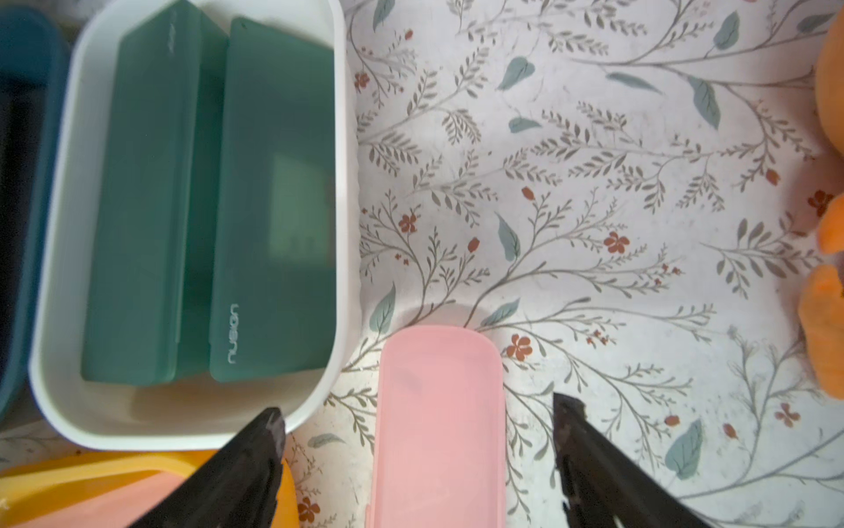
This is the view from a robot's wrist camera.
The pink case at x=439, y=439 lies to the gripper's right.
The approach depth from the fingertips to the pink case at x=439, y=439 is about 55 mm.
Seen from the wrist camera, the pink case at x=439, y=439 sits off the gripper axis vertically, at 88 mm down.
